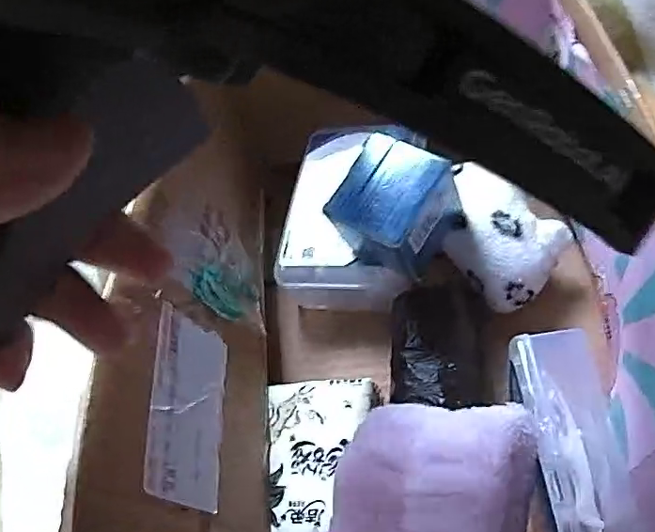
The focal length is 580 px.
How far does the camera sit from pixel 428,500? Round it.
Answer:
about 14 centimetres
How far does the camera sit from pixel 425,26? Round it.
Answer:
about 7 centimetres
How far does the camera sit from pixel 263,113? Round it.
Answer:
about 29 centimetres
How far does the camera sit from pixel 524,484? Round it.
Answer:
about 14 centimetres
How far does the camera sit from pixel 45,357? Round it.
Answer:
about 31 centimetres
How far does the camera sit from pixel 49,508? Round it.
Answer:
about 26 centimetres
